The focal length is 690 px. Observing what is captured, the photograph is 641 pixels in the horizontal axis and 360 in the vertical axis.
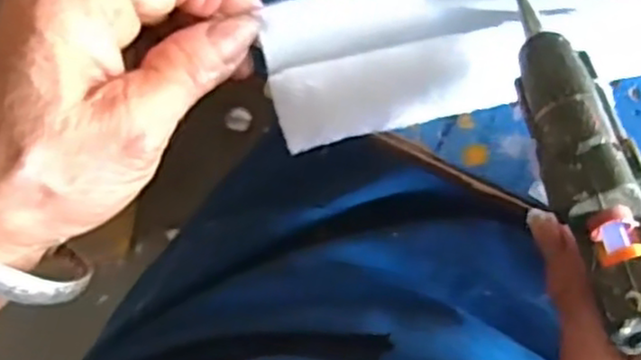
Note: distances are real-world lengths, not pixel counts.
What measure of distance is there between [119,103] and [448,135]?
0.12m

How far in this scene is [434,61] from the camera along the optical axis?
255mm

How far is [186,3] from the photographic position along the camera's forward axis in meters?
0.24

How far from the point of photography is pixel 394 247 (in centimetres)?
38.9

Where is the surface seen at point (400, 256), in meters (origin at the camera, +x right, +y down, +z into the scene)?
(0.047, 0.043, 0.385)

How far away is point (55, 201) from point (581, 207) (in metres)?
0.15

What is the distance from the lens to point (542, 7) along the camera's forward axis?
9.82 inches

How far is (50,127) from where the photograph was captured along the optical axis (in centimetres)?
20.9

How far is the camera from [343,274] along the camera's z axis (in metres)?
0.37

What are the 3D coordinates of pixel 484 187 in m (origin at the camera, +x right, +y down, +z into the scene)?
(0.068, 0.003, 0.273)

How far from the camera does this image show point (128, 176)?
0.22 metres

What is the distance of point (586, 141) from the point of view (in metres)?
0.19

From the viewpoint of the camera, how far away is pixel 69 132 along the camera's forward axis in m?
0.21

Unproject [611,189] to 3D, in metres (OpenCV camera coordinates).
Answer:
(0.084, 0.003, 0.186)
